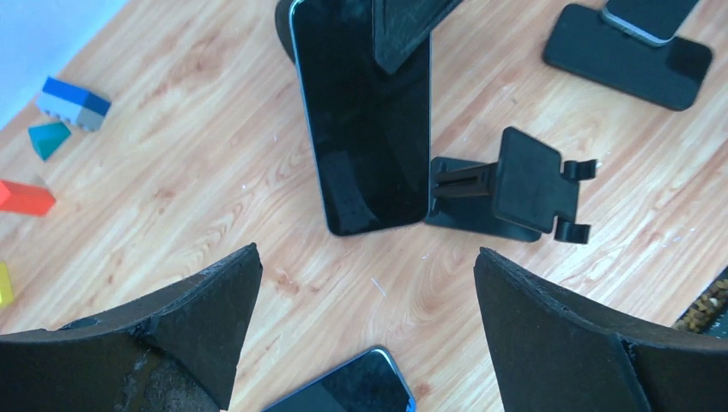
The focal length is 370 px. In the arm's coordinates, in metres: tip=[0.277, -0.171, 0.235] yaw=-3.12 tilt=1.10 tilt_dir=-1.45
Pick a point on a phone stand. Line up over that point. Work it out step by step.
Phone stand: at (501, 199)
Where the gripper would land: (410, 271)
Error right in the image ≈ 0.074 m
Error up in the image ≈ 0.047 m
Image right, in the arm's axes = (cos(yaw), sin(yaw)) = (cos(-3.12), sin(-3.12)) = (-1.000, -0.022)
Image up, in the arm's axes = (-sin(yaw), cos(yaw)) = (0.022, -1.000)
Move = error right × image right + error up × image up = 0.074 × (-1.000, -0.022) + 0.047 × (0.022, -1.000) = (-0.073, -0.049) m
Goal = tip + move = (0.277, -0.171) + (-0.073, -0.049) = (0.204, -0.220) m
Distance to move = √((-0.073)² + (-0.049)²) = 0.088 m
Already lined up (within 0.02 m)? 0.088 ≥ 0.02, so no
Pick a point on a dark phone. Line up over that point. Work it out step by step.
Dark phone: at (651, 19)
Where the gripper would land: (410, 271)
Error right in the image ≈ 0.240 m
Error up in the image ≈ 0.243 m
Image right, in the arm's axes = (cos(yaw), sin(yaw)) = (cos(-3.12), sin(-3.12)) = (-1.000, -0.022)
Image up, in the arm's axes = (-sin(yaw), cos(yaw)) = (0.022, -1.000)
Move = error right × image right + error up × image up = 0.240 × (-1.000, -0.022) + 0.243 × (0.022, -1.000) = (-0.235, -0.248) m
Goal = tip + move = (0.277, -0.171) + (-0.235, -0.248) = (0.042, -0.419) m
Distance to move = √((-0.235)² + (-0.248)²) = 0.342 m
Already lined up (within 0.02 m)? 0.342 ≥ 0.02, so no
